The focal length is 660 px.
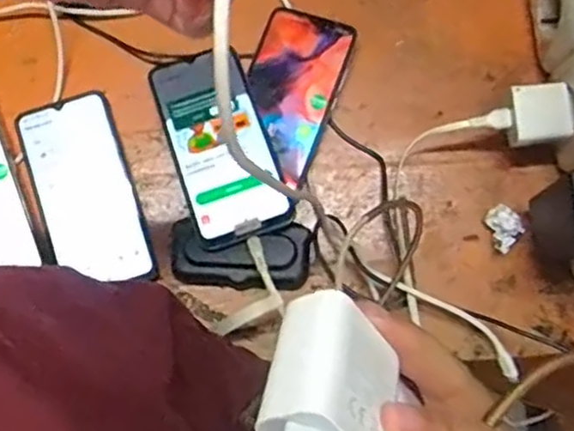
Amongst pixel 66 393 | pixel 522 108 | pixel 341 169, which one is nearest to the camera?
pixel 66 393

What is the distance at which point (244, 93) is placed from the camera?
1.735 ft

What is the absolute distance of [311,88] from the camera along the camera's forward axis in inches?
20.93

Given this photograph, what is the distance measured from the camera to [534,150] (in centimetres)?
52.4

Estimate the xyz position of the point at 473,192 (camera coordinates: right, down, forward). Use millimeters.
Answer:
(149, -18, 535)

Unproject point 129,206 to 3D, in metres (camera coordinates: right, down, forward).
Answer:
(-0.125, -0.007, 0.529)

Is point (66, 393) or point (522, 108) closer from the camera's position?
point (66, 393)

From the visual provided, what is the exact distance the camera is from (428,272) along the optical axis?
20.73 inches

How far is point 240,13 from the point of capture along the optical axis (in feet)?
1.805

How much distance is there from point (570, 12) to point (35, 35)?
16.43 inches

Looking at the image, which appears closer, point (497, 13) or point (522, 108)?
point (522, 108)

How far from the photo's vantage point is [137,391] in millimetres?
244

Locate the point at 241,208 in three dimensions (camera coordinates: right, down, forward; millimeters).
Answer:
(-34, -6, 501)

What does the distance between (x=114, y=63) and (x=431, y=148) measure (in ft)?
0.890

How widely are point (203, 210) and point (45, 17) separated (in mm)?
214

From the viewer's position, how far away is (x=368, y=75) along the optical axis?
1.815 feet

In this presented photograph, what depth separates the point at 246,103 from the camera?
0.528 metres

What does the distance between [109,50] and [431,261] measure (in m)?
0.316

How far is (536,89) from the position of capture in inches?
19.46

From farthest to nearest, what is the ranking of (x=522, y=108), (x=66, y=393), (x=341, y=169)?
(x=341, y=169), (x=522, y=108), (x=66, y=393)

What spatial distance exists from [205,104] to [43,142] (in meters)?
0.135

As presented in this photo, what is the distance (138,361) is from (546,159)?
0.377 meters

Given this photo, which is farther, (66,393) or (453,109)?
(453,109)
